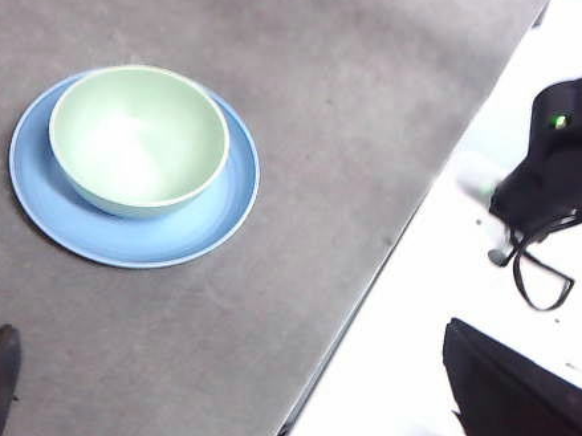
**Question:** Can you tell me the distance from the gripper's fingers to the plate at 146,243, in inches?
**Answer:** 13.9 inches

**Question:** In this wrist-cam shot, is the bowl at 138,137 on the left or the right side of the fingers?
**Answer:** left

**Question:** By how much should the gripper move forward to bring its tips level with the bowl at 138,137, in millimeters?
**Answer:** 401 millimeters

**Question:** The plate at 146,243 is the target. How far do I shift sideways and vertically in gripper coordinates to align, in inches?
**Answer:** left: 2.7 inches; down: 5.1 inches

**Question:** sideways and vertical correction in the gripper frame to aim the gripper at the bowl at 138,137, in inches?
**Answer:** left: 3.3 inches; down: 2.6 inches

